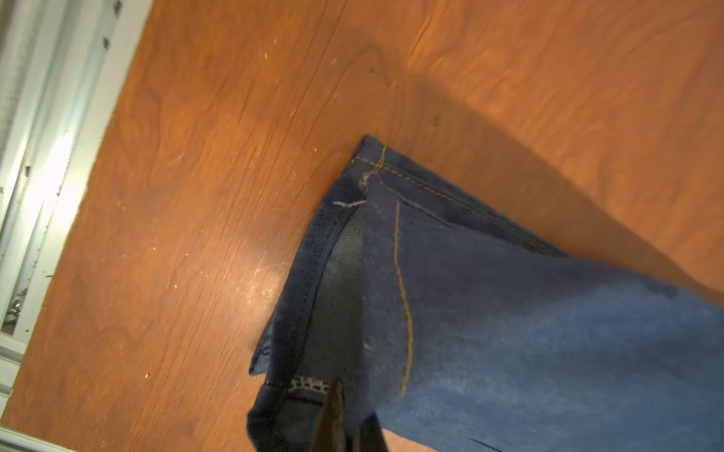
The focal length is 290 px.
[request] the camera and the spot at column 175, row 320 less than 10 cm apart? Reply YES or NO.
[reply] NO.
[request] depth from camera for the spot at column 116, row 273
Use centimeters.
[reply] Around 17.1 cm.
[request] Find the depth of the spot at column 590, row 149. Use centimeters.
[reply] Around 18.8 cm.
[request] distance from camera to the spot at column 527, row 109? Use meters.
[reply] Around 0.177 m.
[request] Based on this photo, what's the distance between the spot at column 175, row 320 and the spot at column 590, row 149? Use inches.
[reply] Around 11.3 in.
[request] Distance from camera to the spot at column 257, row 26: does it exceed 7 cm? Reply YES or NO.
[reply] YES.
